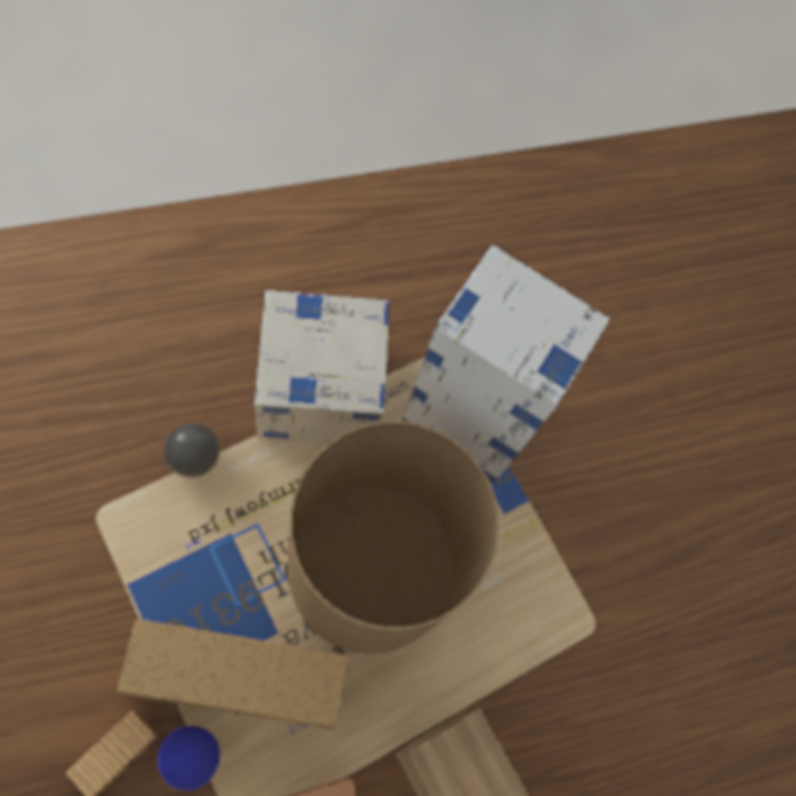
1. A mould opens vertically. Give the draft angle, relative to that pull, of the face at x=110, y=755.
89 deg
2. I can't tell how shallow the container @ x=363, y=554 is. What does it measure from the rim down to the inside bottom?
179 millimetres
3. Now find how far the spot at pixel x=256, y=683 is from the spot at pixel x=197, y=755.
66 millimetres
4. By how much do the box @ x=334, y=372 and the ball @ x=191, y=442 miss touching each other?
30 millimetres
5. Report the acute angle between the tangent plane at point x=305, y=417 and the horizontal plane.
89 deg
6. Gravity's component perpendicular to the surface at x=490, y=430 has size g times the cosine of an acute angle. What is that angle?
90 deg
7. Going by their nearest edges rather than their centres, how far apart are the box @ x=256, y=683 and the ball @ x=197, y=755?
13 millimetres
